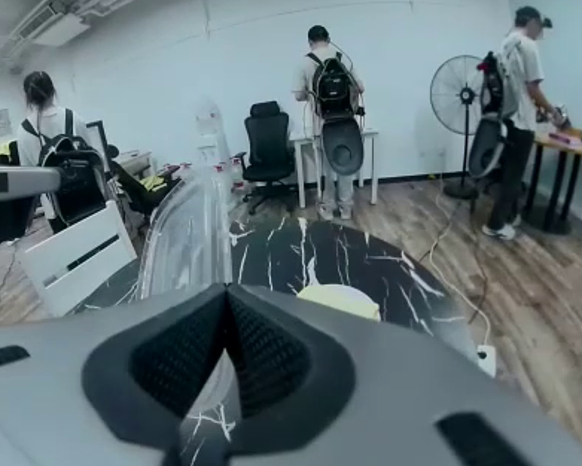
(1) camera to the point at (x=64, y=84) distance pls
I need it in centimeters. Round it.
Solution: 192 cm
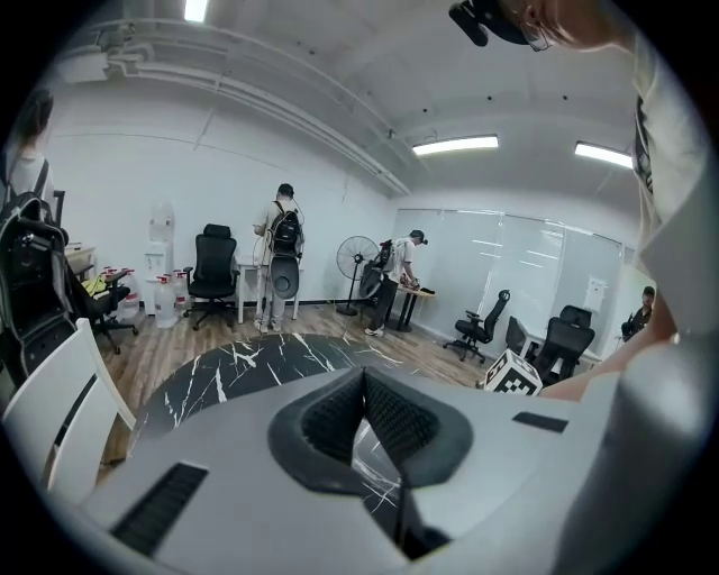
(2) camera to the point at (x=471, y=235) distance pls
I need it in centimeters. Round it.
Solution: 259 cm
